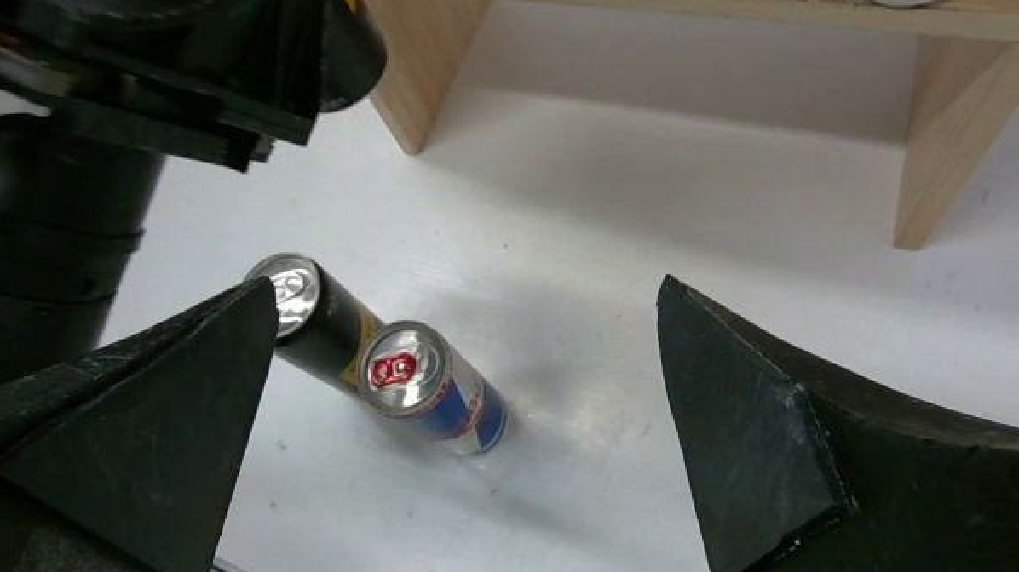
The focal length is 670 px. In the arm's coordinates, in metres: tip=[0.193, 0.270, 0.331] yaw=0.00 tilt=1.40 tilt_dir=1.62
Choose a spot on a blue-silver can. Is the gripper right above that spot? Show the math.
Blue-silver can: pixel (414, 380)
Where the gripper would land: (629, 491)
Offset right in the image: about -0.091 m
Offset up in the image: about 0.041 m
Image right, in the arm's axes = (cos(yaw), sin(yaw)) = (cos(0.00), sin(0.00)) = (1.000, 0.000)
Image up, in the arm's axes = (-sin(yaw), cos(yaw)) = (0.000, 1.000)
Move = offset right * image right + offset up * image up = -0.091 * (1.000, 0.000) + 0.041 * (0.000, 1.000) = (-0.091, 0.041) m
Target = tip + move = (0.193, 0.270) + (-0.091, 0.041) = (0.102, 0.311) m
Length of the move = sqrt((-0.091)^2 + 0.041^2) = 0.100 m
Lined up (within 0.02 m)? 0.100 >= 0.02, so no
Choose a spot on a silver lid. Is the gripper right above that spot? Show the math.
Silver lid: pixel (293, 274)
Where the gripper would land: (629, 491)
Offset right in the image: about -0.164 m
Offset up in the image: about 0.103 m
Image right, in the arm's axes = (cos(yaw), sin(yaw)) = (cos(0.00), sin(0.00)) = (1.000, 0.000)
Image up, in the arm's axes = (-sin(yaw), cos(yaw)) = (0.000, 1.000)
Move = offset right * image right + offset up * image up = -0.164 * (1.000, 0.000) + 0.103 * (0.000, 1.000) = (-0.164, 0.103) m
Target = tip + move = (0.193, 0.270) + (-0.164, 0.103) = (0.029, 0.373) m
Length of the move = sqrt((-0.164)^2 + 0.103^2) = 0.194 m
Lined up (within 0.02 m)? 0.194 >= 0.02, so no
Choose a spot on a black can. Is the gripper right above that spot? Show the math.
Black can: pixel (324, 329)
Where the gripper would land: (629, 491)
Offset right in the image: about -0.150 m
Offset up in the image: about 0.075 m
Image right, in the arm's axes = (cos(yaw), sin(yaw)) = (cos(0.00), sin(0.00)) = (1.000, 0.000)
Image up, in the arm's axes = (-sin(yaw), cos(yaw)) = (0.000, 1.000)
Move = offset right * image right + offset up * image up = -0.150 * (1.000, 0.000) + 0.075 * (0.000, 1.000) = (-0.150, 0.075) m
Target = tip + move = (0.193, 0.270) + (-0.150, 0.075) = (0.043, 0.345) m
Length of the move = sqrt((-0.150)^2 + 0.075^2) = 0.168 m
Lined up (within 0.02 m)? 0.168 >= 0.02, so no
